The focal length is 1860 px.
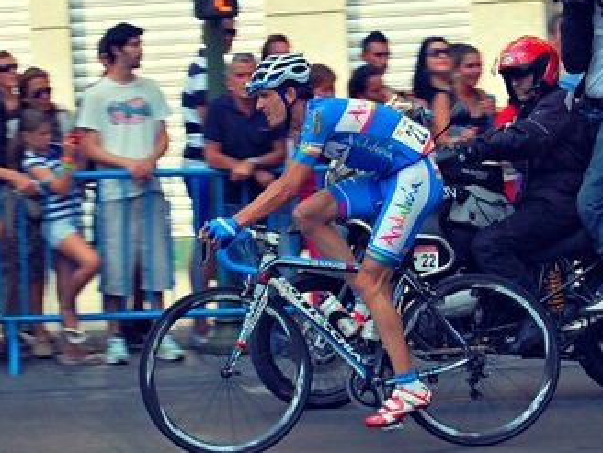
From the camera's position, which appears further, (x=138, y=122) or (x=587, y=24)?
(x=138, y=122)

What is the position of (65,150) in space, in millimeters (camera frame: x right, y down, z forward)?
(-1437, -464, 11327)

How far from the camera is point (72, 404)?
1012 cm

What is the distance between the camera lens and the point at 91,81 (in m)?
16.6

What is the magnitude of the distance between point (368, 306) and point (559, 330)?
3.72 feet

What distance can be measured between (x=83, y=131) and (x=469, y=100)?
2445 mm

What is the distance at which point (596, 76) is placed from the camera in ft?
31.1

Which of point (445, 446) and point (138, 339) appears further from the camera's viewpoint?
point (138, 339)

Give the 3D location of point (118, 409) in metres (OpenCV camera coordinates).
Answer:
(-0.96, 0.96, 9.86)

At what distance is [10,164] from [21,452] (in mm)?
2973

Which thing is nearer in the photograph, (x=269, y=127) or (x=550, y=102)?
(x=550, y=102)

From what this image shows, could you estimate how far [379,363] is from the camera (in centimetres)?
858

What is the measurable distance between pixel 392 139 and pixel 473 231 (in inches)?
37.9

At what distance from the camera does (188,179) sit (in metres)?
11.1

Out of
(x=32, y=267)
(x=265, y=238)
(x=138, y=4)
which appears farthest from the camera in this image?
(x=138, y=4)

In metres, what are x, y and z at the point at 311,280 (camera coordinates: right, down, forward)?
(0.05, 0.25, 8.64)

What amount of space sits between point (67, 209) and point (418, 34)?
6.52 metres

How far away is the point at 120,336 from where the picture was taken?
11207 millimetres

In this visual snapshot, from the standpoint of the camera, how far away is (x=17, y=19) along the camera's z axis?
16.6 meters

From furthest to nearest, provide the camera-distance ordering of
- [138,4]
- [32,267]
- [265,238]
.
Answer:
1. [138,4]
2. [32,267]
3. [265,238]

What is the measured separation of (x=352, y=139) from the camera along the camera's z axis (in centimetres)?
843

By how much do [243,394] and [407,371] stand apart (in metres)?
0.74

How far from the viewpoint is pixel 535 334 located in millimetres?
8557
